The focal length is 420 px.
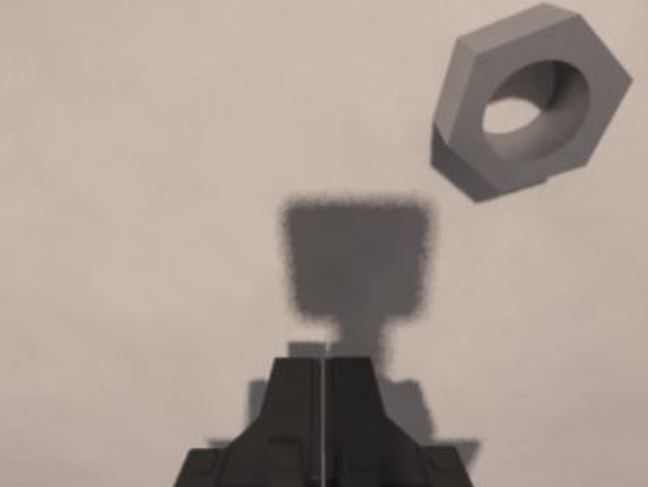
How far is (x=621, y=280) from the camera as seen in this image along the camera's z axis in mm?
108

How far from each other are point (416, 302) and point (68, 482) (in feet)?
0.562

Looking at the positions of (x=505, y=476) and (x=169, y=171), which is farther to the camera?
(x=505, y=476)

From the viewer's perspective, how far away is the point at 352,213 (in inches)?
3.87

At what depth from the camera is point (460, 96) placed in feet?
0.231

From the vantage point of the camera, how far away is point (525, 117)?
0.277ft

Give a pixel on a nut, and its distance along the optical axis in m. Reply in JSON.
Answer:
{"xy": [561, 117], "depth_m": 0.077}

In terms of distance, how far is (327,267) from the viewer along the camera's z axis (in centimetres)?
10.8

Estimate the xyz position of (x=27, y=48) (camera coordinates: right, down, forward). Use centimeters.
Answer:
(-5.5, -3.6, 7.9)

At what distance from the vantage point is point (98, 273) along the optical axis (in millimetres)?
111

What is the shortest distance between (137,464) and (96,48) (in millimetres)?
156

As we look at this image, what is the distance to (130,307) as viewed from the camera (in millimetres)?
117

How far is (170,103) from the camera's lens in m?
0.085

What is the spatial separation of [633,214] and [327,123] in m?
0.073

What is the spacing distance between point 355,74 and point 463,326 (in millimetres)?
75

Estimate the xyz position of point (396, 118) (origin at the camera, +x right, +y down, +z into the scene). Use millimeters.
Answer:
(14, -25, 85)
